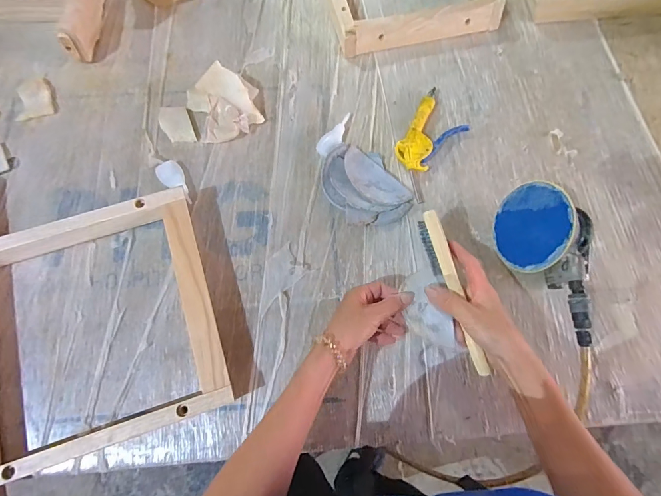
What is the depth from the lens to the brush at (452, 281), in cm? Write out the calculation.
Edges: (424, 212), (482, 376)
Real span across the view ≈ 20.7 cm
Span in the image = √((482 − 424)² + (376 − 212)²) = 174 px
Focal length ≈ 380 px
Depth = focal length × real span / span in the image = 380 × 20.7 / 174 = 45.2 cm
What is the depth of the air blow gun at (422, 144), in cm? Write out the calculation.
Edges: (411, 175), (464, 124)
Real span across the view ≈ 11.4 cm
Span in the image = √((464 − 411)² + (175 − 124)²) = 74 px
Depth = focal length × real span / span in the image = 380 × 11.4 / 74 = 58.5 cm
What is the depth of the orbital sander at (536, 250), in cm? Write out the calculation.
Edges: (494, 215), (591, 322)
Real span across the view ≈ 18.7 cm
Span in the image = √((591 − 494)² + (322 − 215)²) = 144 px
Depth = focal length × real span / span in the image = 380 × 18.7 / 144 = 49.3 cm
